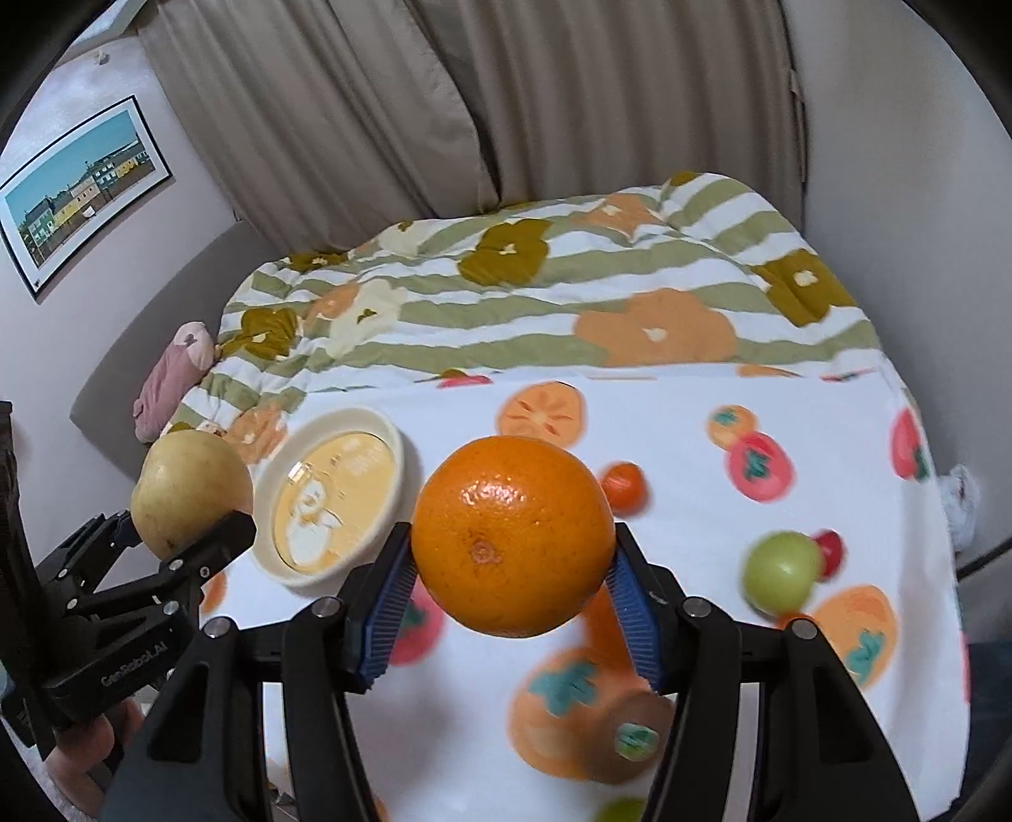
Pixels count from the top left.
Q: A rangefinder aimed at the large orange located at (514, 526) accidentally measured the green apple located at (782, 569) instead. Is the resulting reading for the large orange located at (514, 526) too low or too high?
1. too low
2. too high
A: 2
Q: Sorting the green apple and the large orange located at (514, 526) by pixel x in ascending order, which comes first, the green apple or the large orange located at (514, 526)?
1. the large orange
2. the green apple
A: 1
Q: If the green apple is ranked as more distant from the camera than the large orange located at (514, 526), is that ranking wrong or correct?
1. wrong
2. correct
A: 2
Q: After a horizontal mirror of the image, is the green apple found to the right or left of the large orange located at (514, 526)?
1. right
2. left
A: 2
